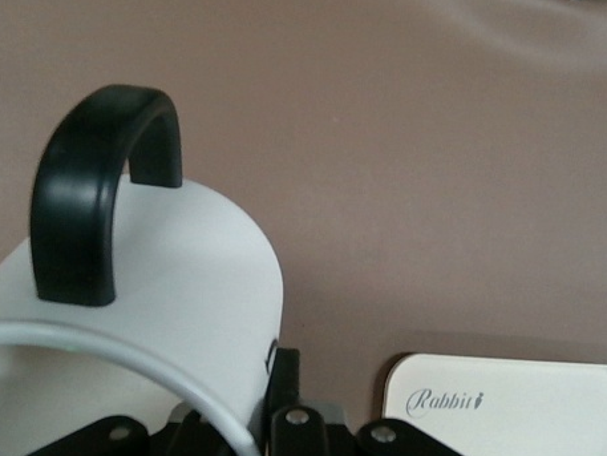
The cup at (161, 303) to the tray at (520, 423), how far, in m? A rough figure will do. 0.53
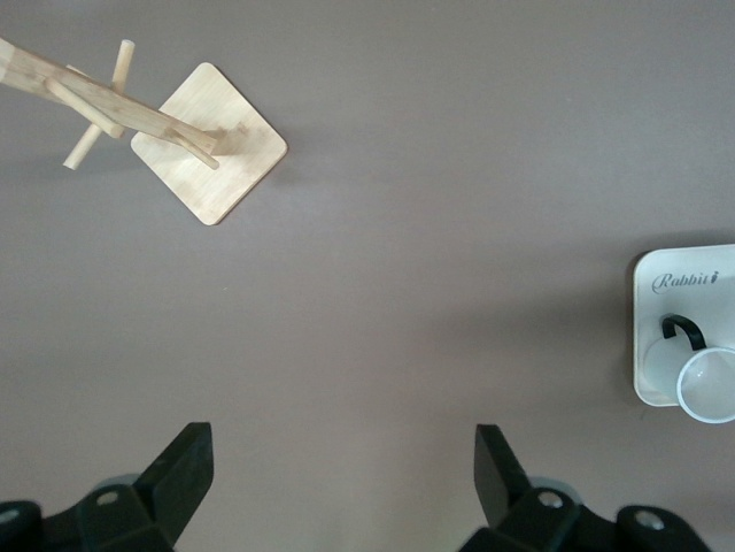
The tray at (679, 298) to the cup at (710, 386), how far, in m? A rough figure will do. 0.12
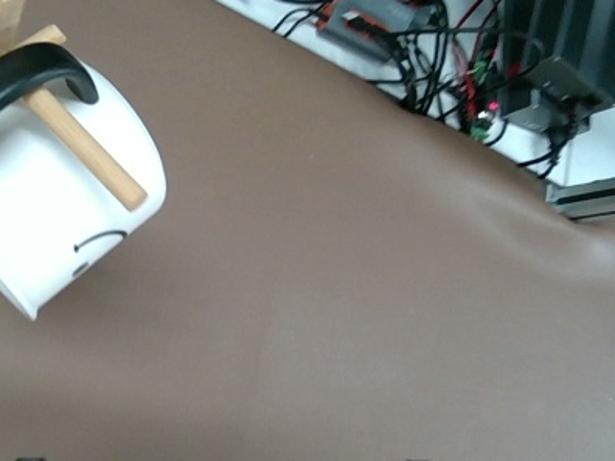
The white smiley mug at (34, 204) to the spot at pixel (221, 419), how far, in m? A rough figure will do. 0.38
